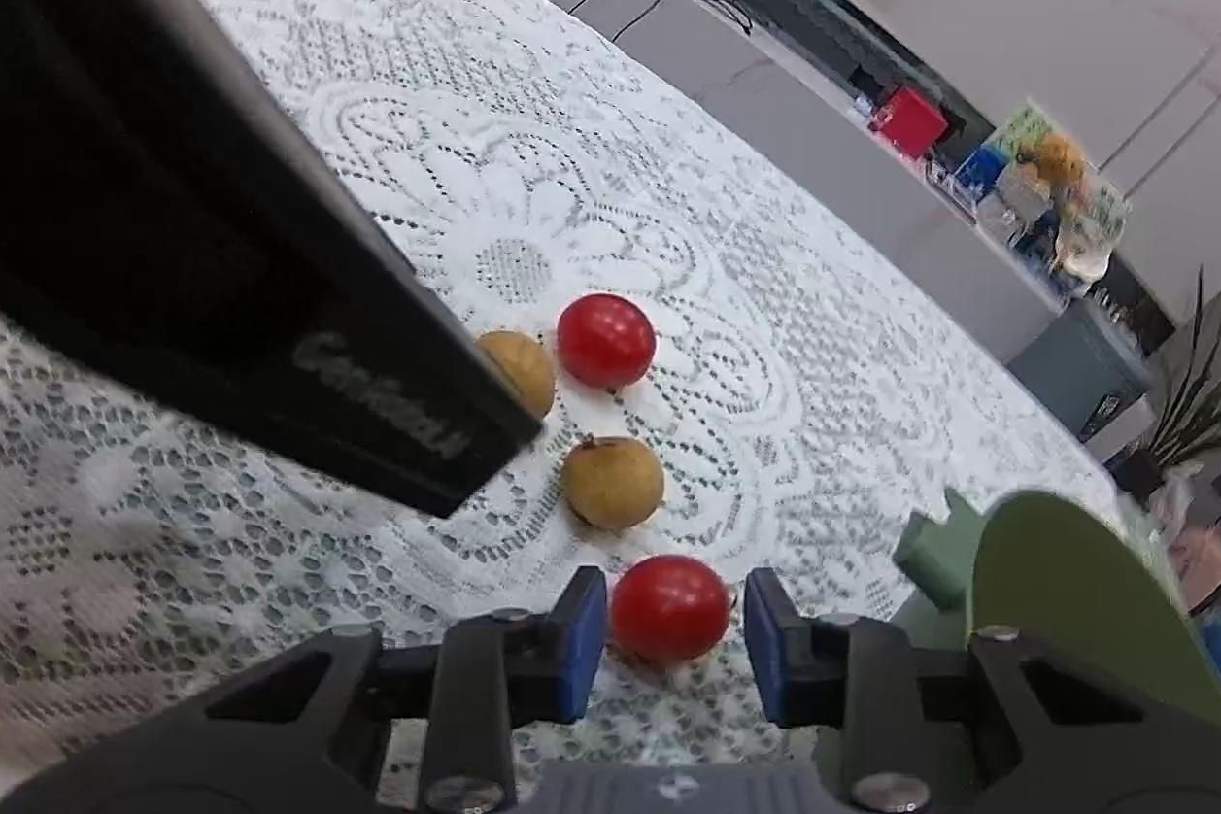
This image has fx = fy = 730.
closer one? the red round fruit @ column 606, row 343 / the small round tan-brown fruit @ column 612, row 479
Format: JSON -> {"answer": "small round tan-brown fruit"}
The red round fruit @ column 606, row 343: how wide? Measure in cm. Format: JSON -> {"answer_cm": 3.1}
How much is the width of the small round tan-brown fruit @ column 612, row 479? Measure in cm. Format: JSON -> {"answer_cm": 2.8}
